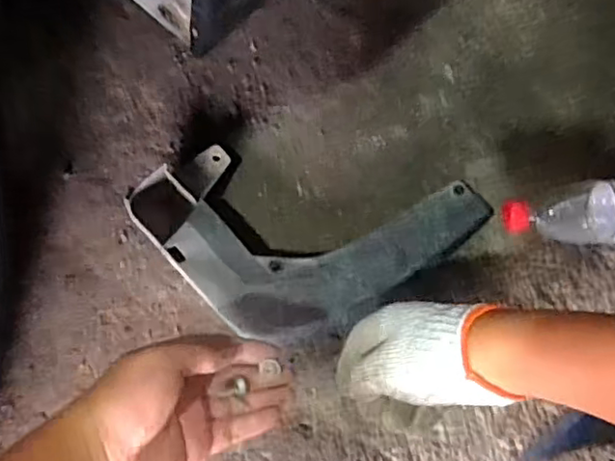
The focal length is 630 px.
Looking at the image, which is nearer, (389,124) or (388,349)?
(388,349)

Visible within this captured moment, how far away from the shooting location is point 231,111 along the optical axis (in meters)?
0.728

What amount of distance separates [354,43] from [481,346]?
19.72 inches

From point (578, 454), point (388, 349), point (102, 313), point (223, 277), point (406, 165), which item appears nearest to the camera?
point (388, 349)

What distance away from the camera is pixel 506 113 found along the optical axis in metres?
0.737

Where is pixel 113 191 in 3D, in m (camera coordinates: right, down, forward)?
(-0.213, -0.043, 0.689)

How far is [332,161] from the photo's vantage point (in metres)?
0.704

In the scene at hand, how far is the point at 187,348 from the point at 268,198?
302 millimetres

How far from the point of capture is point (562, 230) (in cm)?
68.0

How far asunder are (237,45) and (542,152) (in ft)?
1.252

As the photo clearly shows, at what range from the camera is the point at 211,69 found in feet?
2.449

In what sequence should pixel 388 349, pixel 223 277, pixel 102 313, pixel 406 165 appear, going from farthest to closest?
pixel 406 165 → pixel 102 313 → pixel 223 277 → pixel 388 349

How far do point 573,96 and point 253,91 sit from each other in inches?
15.05

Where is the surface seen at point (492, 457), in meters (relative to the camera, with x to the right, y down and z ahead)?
(0.176, 0.216, 0.596)

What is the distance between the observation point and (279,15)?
78.0 cm

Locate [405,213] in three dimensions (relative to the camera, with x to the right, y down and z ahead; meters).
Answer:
(0.101, -0.018, 0.651)

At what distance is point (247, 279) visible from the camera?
1.931ft

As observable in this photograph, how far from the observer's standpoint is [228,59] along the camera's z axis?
0.756m

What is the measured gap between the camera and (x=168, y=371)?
39.1 cm

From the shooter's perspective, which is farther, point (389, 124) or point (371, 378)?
point (389, 124)

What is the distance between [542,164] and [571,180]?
3.6cm

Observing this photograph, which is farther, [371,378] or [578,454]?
[578,454]

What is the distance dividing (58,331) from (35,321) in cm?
2.6
